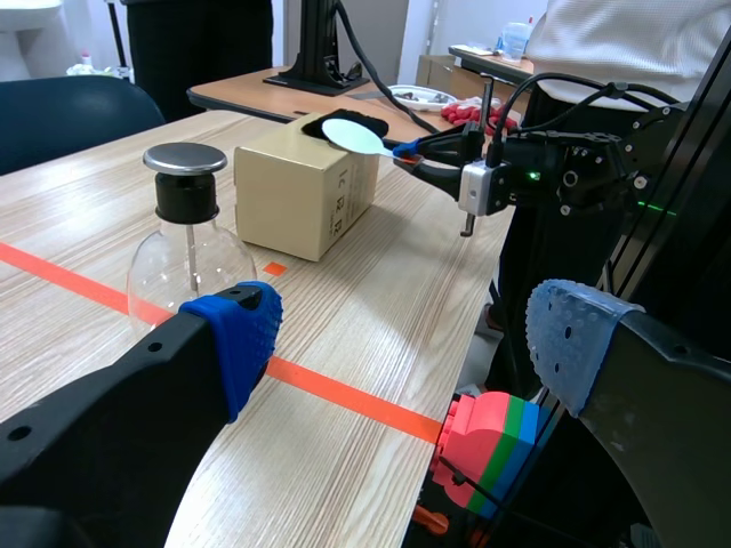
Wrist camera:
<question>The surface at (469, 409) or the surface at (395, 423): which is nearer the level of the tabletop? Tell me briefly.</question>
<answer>The surface at (395, 423) is lower.</answer>
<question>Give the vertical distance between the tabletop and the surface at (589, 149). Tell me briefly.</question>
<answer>Its height is 6 inches.</answer>
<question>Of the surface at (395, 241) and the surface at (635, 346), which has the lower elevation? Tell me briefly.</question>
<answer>It's the surface at (395, 241).</answer>
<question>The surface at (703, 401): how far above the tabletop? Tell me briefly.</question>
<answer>It's 9 inches up.</answer>
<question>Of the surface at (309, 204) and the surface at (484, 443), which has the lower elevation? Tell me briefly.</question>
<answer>The surface at (484, 443) is lower.</answer>
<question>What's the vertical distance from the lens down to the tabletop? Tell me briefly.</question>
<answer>It's 10 inches up.</answer>
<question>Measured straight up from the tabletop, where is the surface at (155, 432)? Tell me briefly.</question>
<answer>It's 8 inches up.</answer>
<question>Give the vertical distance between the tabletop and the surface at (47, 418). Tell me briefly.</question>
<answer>Its height is 8 inches.</answer>
